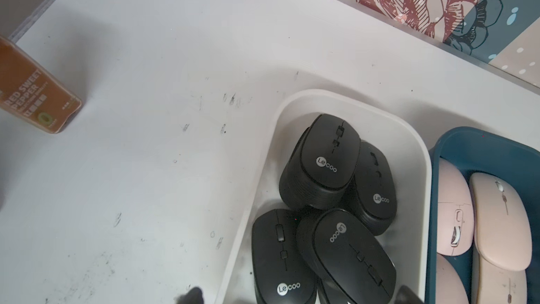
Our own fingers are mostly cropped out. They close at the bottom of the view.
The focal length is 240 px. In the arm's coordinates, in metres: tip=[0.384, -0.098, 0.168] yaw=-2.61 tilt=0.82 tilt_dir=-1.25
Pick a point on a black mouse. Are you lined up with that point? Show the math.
Black mouse: pixel (284, 277)
Where the gripper would land if it went straight down: (267, 270)
Error right in the picture: about 0.014 m
Error up in the picture: about -0.005 m
Picture right, in the arm's axes = (cos(yaw), sin(yaw)) = (cos(-2.61), sin(-2.61)) = (-0.862, -0.507)
Picture up, in the arm's axes = (-sin(yaw), cos(yaw)) = (0.507, -0.862)
Move = error right * picture right + error up * picture up = 0.014 * (-0.862, -0.507) + (-0.005) * (0.507, -0.862) = (-0.015, -0.003) m
New position = tip + move = (0.384, -0.098) + (-0.015, -0.003) = (0.369, -0.101) m
Length of the move = sqrt((-0.015)^2 + (-0.003)^2) = 0.015 m
Lined up (within 0.02 m)? 0.015 < 0.02, so yes
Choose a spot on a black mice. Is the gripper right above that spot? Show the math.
Black mice: pixel (316, 175)
Where the gripper would land if it went straight down: (267, 270)
Error right in the picture: about 0.036 m
Error up in the picture: about 0.075 m
Picture right, in the arm's axes = (cos(yaw), sin(yaw)) = (cos(-2.61), sin(-2.61)) = (-0.862, -0.507)
Picture up, in the arm's axes = (-sin(yaw), cos(yaw)) = (0.507, -0.862)
Move = error right * picture right + error up * picture up = 0.036 * (-0.862, -0.507) + 0.075 * (0.507, -0.862) = (0.007, -0.083) m
New position = tip + move = (0.384, -0.098) + (0.007, -0.083) = (0.391, -0.181) m
Length of the move = sqrt(0.007^2 + (-0.083)^2) = 0.083 m
Lined up (within 0.02 m)? 0.083 >= 0.02, so no
